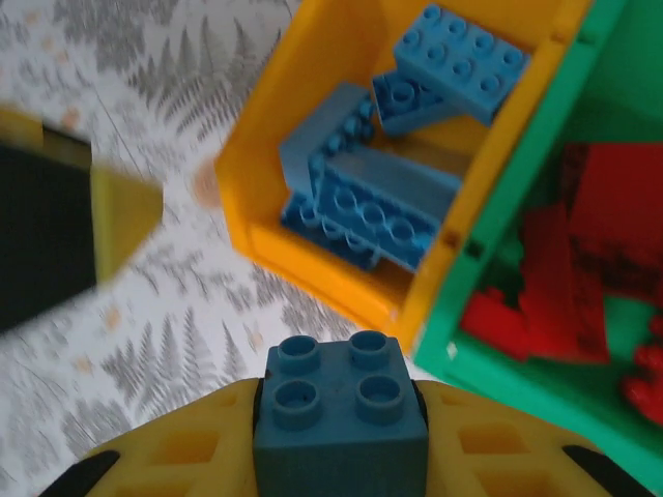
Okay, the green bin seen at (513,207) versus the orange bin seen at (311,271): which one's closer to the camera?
green bin
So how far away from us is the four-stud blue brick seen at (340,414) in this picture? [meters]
0.072
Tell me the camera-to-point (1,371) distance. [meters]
0.334
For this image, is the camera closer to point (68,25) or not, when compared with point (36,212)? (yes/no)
No.
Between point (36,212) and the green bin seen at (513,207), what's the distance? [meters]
0.145
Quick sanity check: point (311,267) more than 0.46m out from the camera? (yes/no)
No.
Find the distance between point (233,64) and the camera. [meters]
0.303
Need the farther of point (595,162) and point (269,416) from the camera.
point (595,162)
